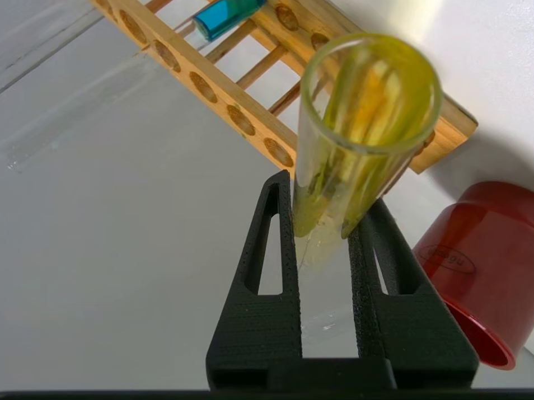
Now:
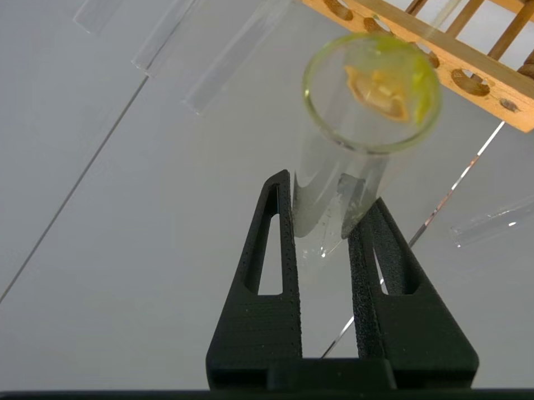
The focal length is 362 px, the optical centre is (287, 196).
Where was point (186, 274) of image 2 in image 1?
out of view
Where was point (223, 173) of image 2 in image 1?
[59, 231]
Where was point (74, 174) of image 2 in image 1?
out of view
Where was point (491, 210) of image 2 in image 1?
[339, 301]
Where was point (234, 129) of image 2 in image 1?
[83, 183]
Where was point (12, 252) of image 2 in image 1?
out of view
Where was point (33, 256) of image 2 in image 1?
out of view
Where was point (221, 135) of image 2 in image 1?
[66, 187]
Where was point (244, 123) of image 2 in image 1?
[98, 179]
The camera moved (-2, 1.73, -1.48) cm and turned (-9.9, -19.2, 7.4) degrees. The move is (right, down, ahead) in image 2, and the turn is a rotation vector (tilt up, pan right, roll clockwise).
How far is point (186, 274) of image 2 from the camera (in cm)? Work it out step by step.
Same point in image 1: out of view, so can't triangulate
Estimated depth ≈ 46.4 cm
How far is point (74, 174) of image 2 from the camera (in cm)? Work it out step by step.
Same point in image 1: out of view, so can't triangulate
Estimated depth ≈ 50.8 cm
